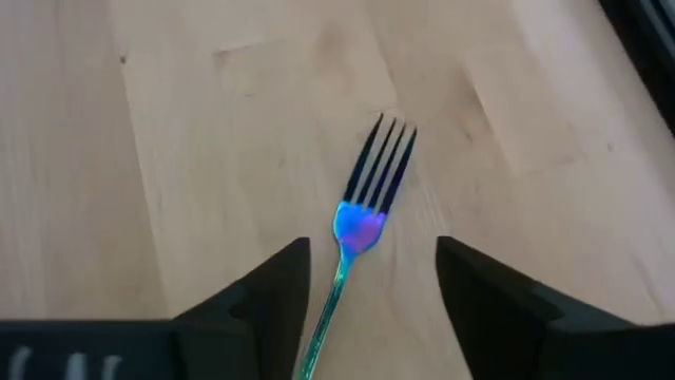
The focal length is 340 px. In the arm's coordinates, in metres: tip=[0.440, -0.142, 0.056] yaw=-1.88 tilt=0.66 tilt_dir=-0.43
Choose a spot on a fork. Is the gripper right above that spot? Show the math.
Fork: at (364, 201)
Going straight down, the gripper lands at: (350, 265)
Offset right in the image ~ 0.007 m
Offset up in the image ~ 0.032 m
Image right, in the arm's axes = (cos(yaw), sin(yaw)) = (cos(-1.88), sin(-1.88)) = (-0.304, -0.953)
Image up, in the arm's axes = (-sin(yaw), cos(yaw)) = (0.953, -0.304)
Move = offset right * image right + offset up * image up = 0.007 * (-0.304, -0.953) + 0.032 * (0.953, -0.304) = (0.028, -0.016) m
Goal = tip + move = (0.440, -0.142) + (0.028, -0.016) = (0.468, -0.158) m
Length of the move = sqrt(0.028**2 + (-0.016)**2) = 0.032 m
Lined up (within 0.02 m)? 0.032 >= 0.02, so no
